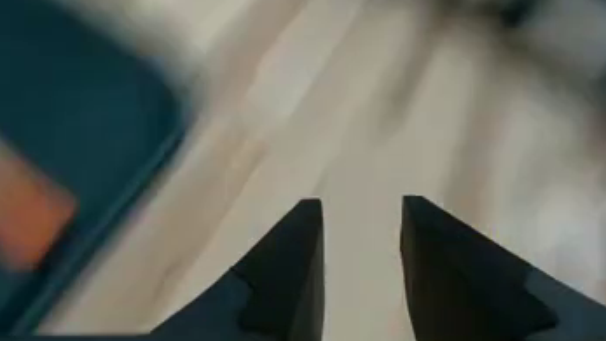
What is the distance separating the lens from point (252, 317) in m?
0.063

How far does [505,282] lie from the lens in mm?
71

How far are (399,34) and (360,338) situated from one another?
308 mm

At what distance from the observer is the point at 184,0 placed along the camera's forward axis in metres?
0.452

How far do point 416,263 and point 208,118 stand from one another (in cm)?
32.5

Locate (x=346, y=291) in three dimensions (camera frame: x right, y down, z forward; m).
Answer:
(0.029, 0.078, 0.376)

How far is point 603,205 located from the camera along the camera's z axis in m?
0.537

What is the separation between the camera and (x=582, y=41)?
619 mm

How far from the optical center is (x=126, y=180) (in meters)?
0.352

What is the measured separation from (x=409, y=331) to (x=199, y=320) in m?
0.340

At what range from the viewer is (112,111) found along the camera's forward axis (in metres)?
0.372

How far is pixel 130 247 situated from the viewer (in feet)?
1.094

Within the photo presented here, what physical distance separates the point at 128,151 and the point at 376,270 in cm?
18.3

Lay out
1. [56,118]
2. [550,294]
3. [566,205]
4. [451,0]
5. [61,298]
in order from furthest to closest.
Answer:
1. [451,0]
2. [566,205]
3. [56,118]
4. [61,298]
5. [550,294]

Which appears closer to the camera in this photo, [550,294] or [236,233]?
[550,294]

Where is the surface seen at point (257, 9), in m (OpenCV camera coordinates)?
(-0.039, -0.140, 0.482)

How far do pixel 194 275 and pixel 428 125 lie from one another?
25.4cm

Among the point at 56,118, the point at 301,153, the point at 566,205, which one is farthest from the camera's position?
the point at 566,205

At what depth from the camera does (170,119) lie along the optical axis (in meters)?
0.386

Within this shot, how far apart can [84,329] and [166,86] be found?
17.1 centimetres

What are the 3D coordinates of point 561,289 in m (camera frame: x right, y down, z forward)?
(0.031, 0.014, 0.069)

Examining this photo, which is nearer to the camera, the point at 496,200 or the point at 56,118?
the point at 56,118

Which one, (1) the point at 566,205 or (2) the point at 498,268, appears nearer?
(2) the point at 498,268
